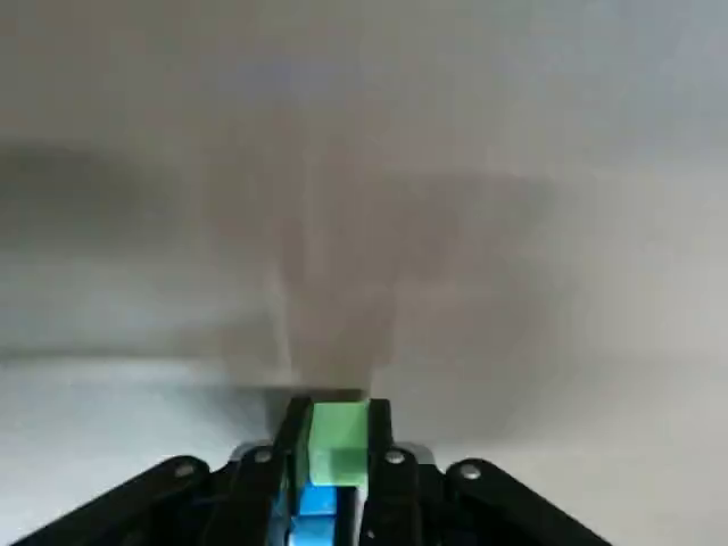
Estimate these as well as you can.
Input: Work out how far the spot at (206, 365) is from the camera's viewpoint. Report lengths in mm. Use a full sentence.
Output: Seen from the camera, the spot at (206, 365) lies at a depth of 151 millimeters.
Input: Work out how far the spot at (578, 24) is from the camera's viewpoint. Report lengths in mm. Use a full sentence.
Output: Seen from the camera, the spot at (578, 24) lies at a depth of 110 millimeters.
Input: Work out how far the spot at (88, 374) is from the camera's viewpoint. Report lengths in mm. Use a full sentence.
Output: Seen from the camera, the spot at (88, 374) lies at a depth of 150 millimeters.
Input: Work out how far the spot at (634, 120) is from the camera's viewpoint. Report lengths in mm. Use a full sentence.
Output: Seen from the camera, the spot at (634, 120) lies at a depth of 121 millimeters.
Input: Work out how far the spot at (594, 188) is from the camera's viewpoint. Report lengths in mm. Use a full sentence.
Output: Seen from the camera, the spot at (594, 188) lies at a depth of 130 millimeters.
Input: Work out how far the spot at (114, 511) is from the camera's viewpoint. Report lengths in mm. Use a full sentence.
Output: Seen from the camera, the spot at (114, 511) lies at a depth of 89 millimeters.
